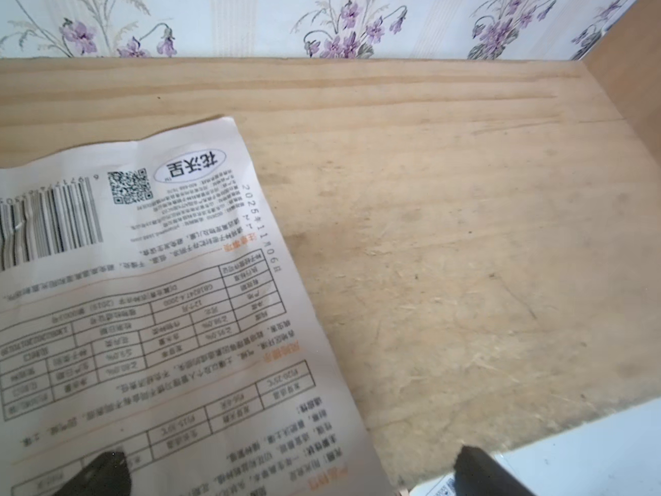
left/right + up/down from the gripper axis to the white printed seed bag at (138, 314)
2.1 inches to the left; 0.9 inches up.
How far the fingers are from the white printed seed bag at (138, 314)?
2.7 inches.
